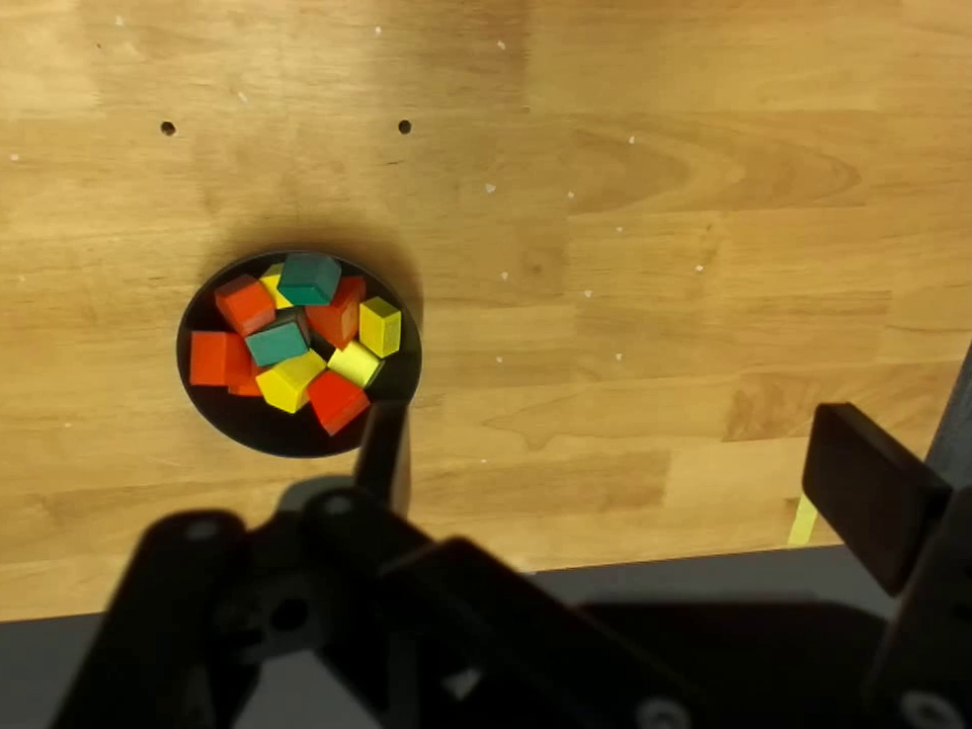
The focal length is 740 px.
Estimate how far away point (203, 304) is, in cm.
54.3
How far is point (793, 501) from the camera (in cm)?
75.8
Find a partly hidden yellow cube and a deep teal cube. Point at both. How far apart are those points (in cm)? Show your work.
Partly hidden yellow cube: pixel (284, 381), depth ≈ 55.7 cm
Deep teal cube: pixel (311, 269), depth ≈ 53.4 cm
Offset in the image plane ≈ 8.4 cm
Depth offset = 55.7 − 53.4 = 2.3 cm
Distance = √(offset in the image plane² + depth offset²) = √(8.4² + 2.3²) = 8.7 cm
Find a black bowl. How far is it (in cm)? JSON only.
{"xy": [284, 433], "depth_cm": 58.5}
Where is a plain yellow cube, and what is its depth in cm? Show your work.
Pixel: (379, 315)
Edges: (380, 299), (380, 356)
Span in the image = 356 − 299 = 57 px
Actual span ≈ 4.3 cm
Distance from the camera = focal length × actual span ÷ span in the image = 740 × 4.3 ÷ 57 = 55.8 cm
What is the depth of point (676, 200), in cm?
58.0
